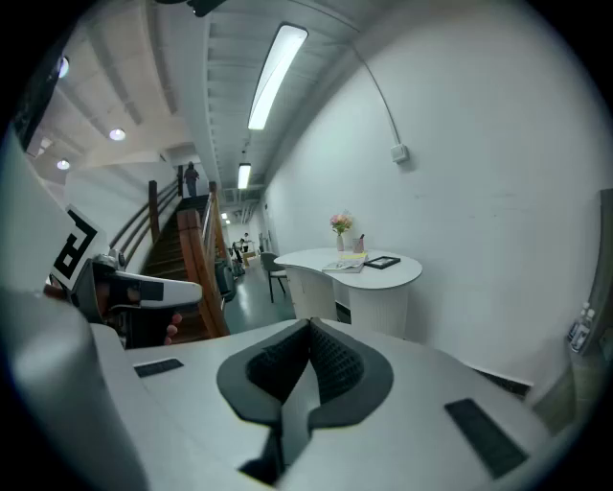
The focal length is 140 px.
whats closer to the camera the point at (235, 263) or the point at (330, 154)
Reply in plain English.
Checking the point at (235, 263) against the point at (330, 154), the one with less depth is the point at (330, 154).
Pick the farther one: the point at (233, 146) or the point at (425, 207). Reply in plain English.
For the point at (233, 146) versus the point at (425, 207), the deeper object is the point at (233, 146).
what is distance of the point at (269, 131) to the camera
Use centimeters. Reply in plain English.
From the viewpoint of this photo, the point at (269, 131) is 191 cm away.
Report the depth value at the point at (219, 256). Use centimeters. Reply in plain English.
The scene depth at the point at (219, 256) is 290 cm.
What depth does the camera see the point at (209, 285) at? Use centimeters. Reply in plain English.
The camera is separated from the point at (209, 285) by 108 cm.
